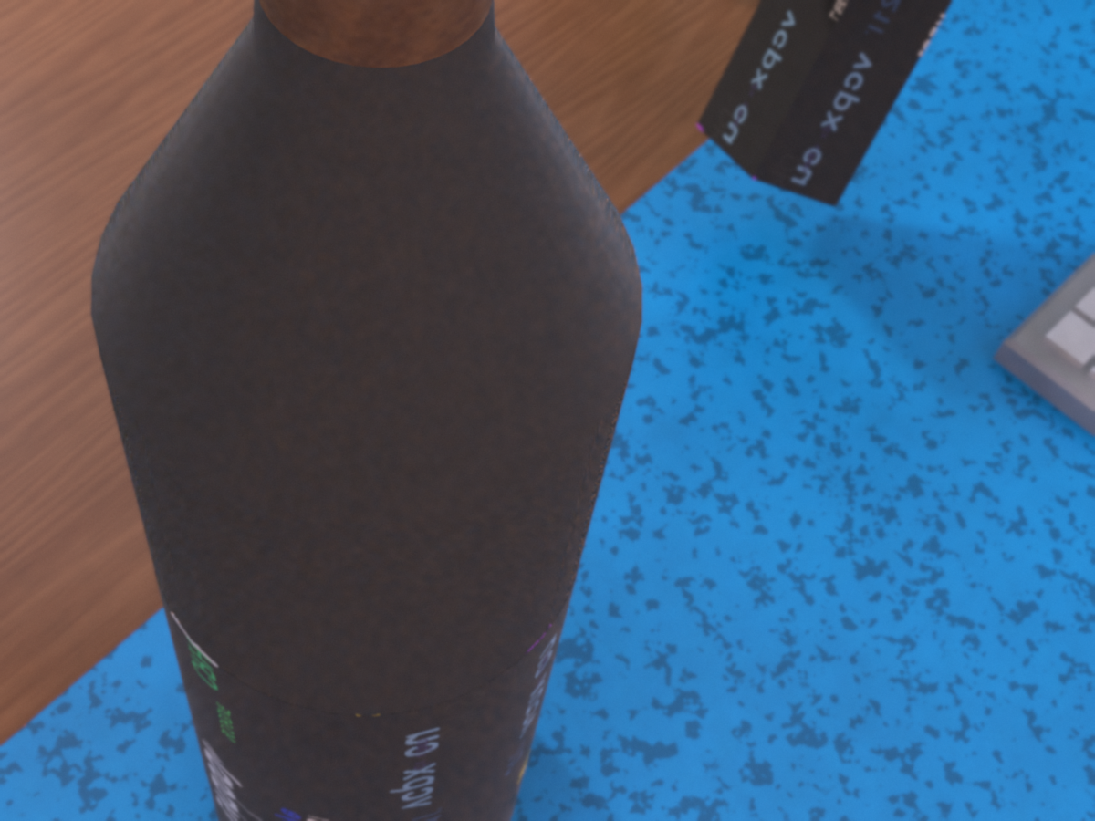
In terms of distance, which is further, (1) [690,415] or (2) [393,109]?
(1) [690,415]

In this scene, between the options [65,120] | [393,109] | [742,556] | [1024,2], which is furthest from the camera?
[1024,2]

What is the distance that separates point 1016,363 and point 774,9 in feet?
0.487

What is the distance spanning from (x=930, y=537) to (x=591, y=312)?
0.991ft

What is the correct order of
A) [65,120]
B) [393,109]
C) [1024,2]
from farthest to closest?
[1024,2]
[65,120]
[393,109]

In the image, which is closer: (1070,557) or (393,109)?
(393,109)

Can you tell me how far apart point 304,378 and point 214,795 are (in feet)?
0.713

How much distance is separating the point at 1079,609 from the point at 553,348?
0.327 m

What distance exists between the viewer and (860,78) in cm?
50.3

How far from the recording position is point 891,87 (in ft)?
1.673

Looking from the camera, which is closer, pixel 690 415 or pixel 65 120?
pixel 690 415

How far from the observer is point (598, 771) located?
17.66 inches

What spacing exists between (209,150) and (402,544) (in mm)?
65

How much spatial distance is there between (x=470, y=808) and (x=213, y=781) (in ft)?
0.215

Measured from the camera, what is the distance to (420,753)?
12.28 inches

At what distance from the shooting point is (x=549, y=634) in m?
0.308

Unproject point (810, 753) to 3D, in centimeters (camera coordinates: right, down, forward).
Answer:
(7.9, 10.3, 45.8)

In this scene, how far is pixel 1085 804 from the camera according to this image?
0.459m

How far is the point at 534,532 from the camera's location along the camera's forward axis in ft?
0.815

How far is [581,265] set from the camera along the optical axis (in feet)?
0.743

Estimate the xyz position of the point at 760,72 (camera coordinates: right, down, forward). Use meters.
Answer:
(0.072, -0.114, 0.517)

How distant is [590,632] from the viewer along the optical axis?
1.548ft

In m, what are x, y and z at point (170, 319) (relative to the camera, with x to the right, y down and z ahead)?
(-0.054, -0.013, 0.219)
